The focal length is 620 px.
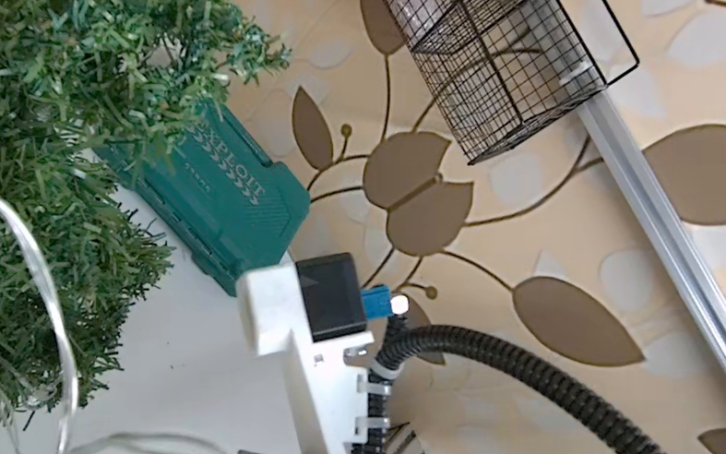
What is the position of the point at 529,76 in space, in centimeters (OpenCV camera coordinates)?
(17.4, -14.8, 67.5)

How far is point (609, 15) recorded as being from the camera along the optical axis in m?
0.66

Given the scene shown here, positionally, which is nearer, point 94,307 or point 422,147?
point 94,307

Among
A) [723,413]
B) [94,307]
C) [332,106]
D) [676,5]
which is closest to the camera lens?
[94,307]

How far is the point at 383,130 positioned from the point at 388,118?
1.6cm

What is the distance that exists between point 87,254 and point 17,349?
0.243 ft

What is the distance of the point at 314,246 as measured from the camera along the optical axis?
902 mm

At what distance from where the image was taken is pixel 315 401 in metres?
0.23

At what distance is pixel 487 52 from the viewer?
64.2 cm

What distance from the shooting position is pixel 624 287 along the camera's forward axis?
2.314ft

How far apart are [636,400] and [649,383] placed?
0.03m

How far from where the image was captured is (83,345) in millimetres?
321

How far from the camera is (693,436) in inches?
27.59

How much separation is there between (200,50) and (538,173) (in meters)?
0.56

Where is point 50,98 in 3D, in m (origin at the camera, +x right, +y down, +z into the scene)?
(-0.117, -0.045, 0.222)

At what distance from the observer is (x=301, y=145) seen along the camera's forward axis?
88.0 cm

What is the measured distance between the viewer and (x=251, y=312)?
236mm

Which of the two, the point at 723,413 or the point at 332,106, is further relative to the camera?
the point at 332,106

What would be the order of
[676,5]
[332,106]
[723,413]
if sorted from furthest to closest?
[332,106] → [723,413] → [676,5]

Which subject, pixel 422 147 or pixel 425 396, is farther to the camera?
pixel 425 396

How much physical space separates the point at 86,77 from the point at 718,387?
68.9 cm

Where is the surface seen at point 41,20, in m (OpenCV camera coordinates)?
(-0.118, -0.070, 0.218)

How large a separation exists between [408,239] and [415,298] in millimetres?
77
